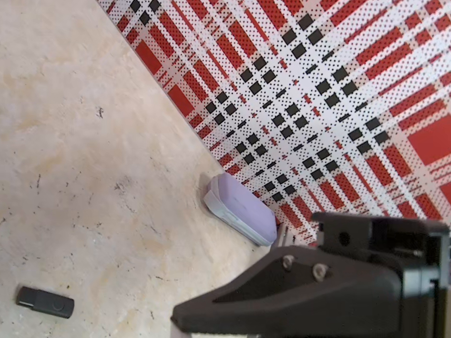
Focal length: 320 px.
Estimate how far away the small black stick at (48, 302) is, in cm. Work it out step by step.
Real size ≈ 5.6 cm
Endpoints: (15, 294), (73, 309)
Apparent size = √((73 − 15)² + (309 − 294)²) = 60 px
Distance = focal length × real size / apparent size = 320 × 5.6 / 60 = 29.9 cm
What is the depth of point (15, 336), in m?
0.291
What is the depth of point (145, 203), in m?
0.480
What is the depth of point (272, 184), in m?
0.753
